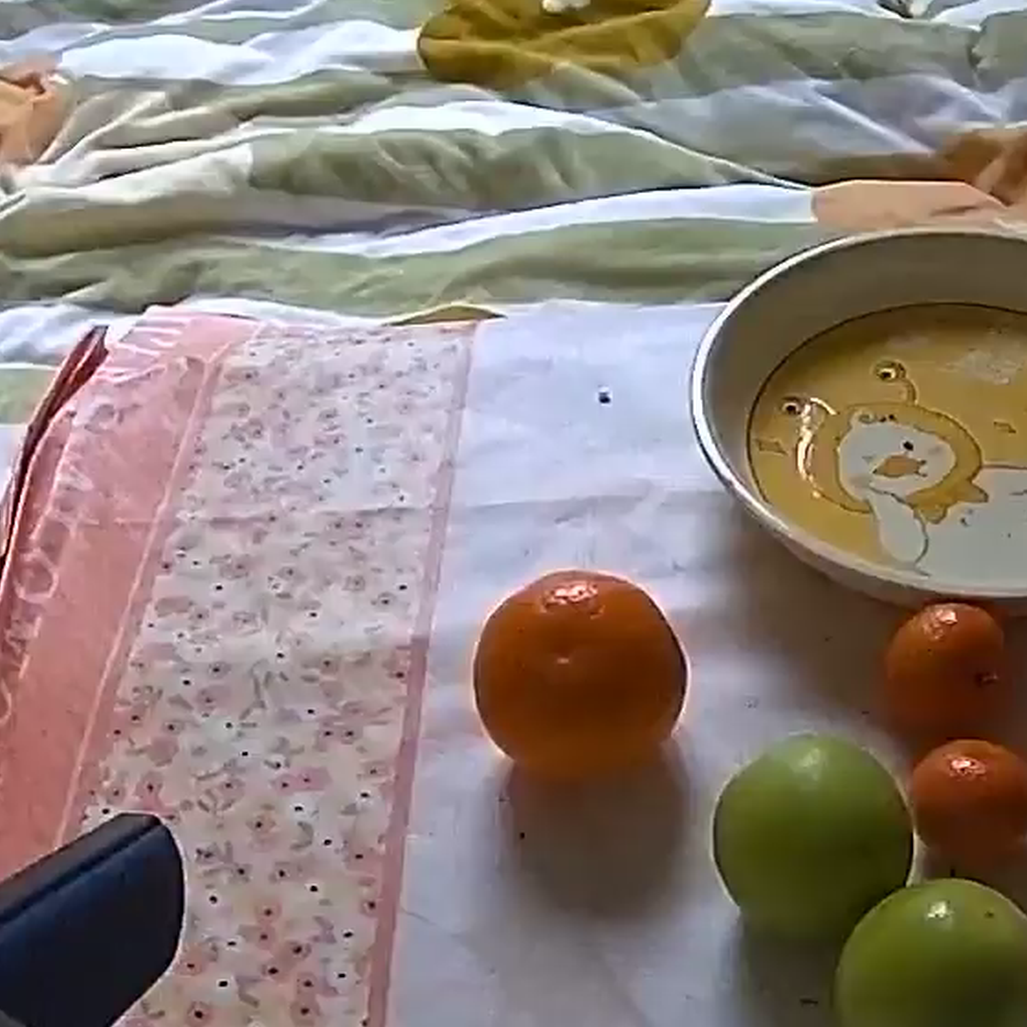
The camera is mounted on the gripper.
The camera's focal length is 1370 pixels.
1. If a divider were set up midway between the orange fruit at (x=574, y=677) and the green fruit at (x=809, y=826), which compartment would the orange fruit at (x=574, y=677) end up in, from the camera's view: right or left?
left
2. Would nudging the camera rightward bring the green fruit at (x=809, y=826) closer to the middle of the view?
yes
